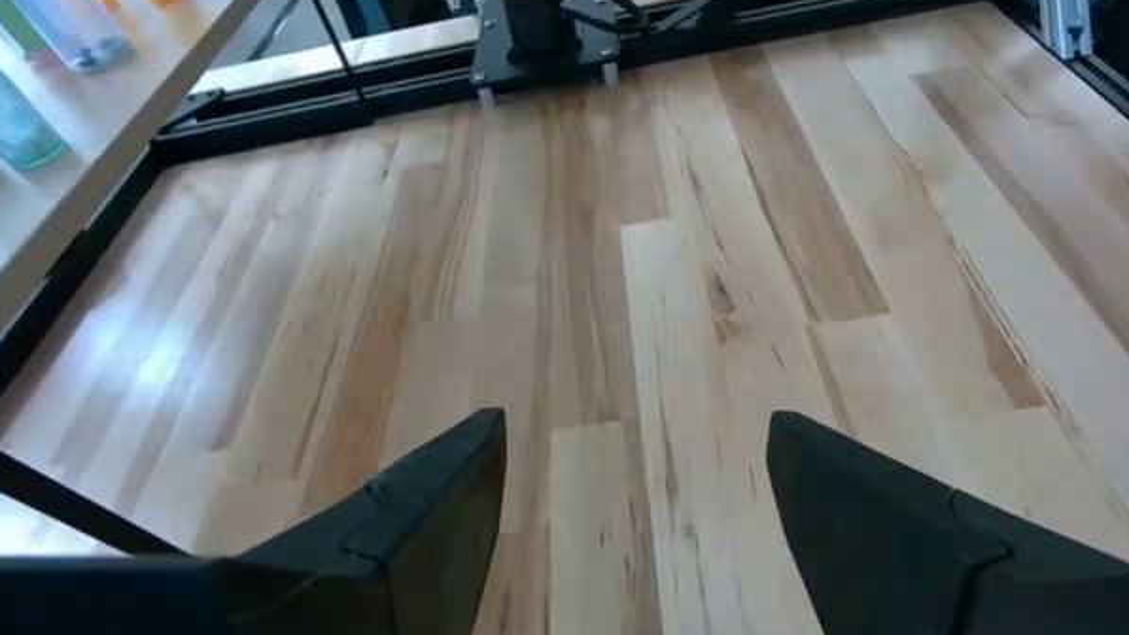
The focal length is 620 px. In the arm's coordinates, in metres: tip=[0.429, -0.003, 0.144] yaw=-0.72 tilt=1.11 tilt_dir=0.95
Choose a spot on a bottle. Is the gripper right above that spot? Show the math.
Bottle: pixel (19, 137)
Spot straight below the gripper: below the picture
Error right in the picture ~ -0.252 m
Error up in the picture ~ 0.172 m
Picture right, in the arm's axes = (cos(yaw), sin(yaw)) = (cos(-0.72), sin(-0.72)) = (0.752, -0.659)
Picture up, in the arm's axes = (-sin(yaw), cos(yaw)) = (0.659, 0.752)
Move = error right * picture right + error up * picture up = -0.252 * (0.752, -0.659) + 0.172 * (0.659, 0.752) = (-0.076, 0.295) m
Goal = tip + move = (0.429, -0.003) + (-0.076, 0.295) = (0.353, 0.292) m
Distance to move = sqrt((-0.076)**2 + 0.295**2) = 0.305 m
Lined up (within 0.02 m)? 0.305 >= 0.02, so no
